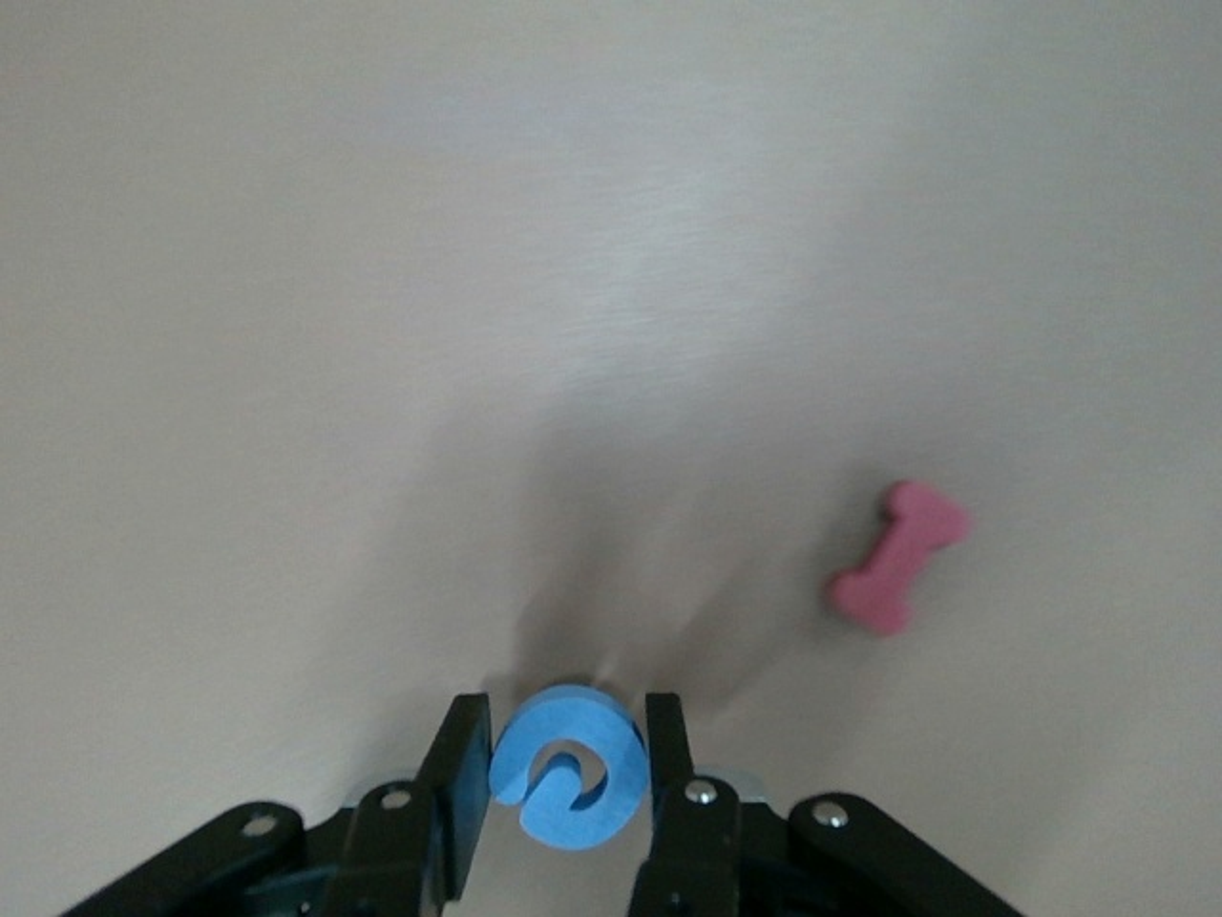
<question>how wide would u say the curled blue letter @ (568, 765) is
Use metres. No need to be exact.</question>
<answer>around 0.03 m</answer>
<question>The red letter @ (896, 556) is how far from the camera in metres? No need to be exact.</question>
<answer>around 0.16 m</answer>
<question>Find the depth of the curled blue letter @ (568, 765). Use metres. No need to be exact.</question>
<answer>around 0.15 m</answer>
